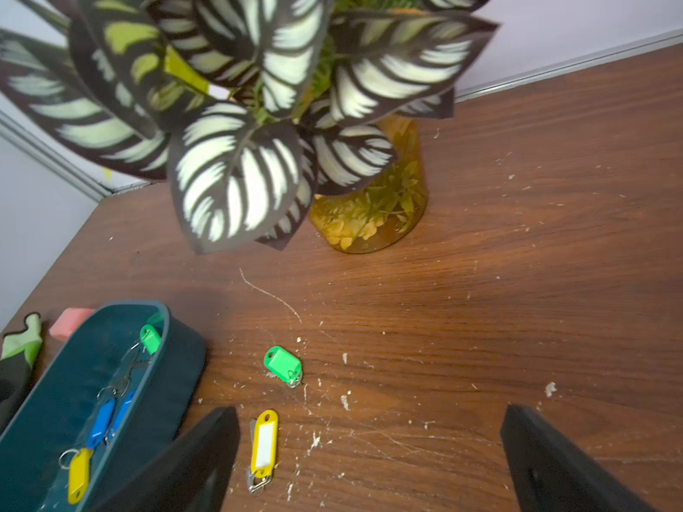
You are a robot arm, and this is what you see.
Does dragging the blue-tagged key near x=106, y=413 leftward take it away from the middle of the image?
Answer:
yes
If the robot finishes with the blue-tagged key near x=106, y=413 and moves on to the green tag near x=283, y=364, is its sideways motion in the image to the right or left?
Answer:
right
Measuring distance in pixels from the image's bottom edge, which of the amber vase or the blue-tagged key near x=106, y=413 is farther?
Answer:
the amber vase
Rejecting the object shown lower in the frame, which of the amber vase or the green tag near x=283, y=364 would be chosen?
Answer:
the amber vase
